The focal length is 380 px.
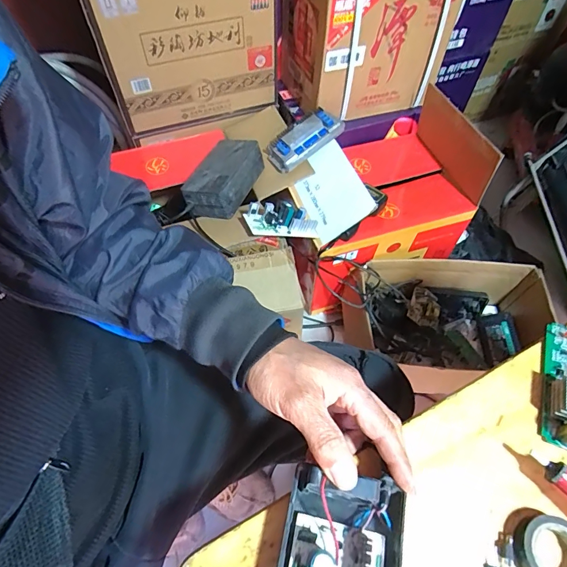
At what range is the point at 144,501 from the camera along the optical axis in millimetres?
390

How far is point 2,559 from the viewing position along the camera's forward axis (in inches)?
10.91

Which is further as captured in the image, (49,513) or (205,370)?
(205,370)

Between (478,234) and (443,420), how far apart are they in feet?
3.204

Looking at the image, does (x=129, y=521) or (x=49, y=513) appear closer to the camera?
(x=49, y=513)

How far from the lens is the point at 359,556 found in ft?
0.903

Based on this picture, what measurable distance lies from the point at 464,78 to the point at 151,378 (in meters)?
1.269

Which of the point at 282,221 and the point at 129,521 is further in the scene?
the point at 282,221

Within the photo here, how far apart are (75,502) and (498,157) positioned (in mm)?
857

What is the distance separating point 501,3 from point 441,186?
576mm

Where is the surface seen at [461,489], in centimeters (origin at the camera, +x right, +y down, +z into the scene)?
(14.4, 16.7, 31.2)

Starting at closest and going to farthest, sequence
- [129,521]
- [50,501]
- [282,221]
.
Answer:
[50,501] < [129,521] < [282,221]

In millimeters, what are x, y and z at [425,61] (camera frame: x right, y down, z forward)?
(319, -498, 879)

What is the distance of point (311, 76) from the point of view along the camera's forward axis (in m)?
0.860

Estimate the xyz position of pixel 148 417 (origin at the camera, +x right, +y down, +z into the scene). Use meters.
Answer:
(-0.151, 0.151, 0.425)

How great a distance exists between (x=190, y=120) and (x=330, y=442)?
0.892m

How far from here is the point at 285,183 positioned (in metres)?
0.880

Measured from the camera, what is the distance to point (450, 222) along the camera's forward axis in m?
0.854

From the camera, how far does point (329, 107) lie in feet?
2.928

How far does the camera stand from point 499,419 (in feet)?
1.145

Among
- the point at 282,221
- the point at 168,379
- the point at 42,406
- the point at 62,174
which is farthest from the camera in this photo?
the point at 282,221

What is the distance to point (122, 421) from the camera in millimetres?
388

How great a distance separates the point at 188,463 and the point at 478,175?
0.787 metres
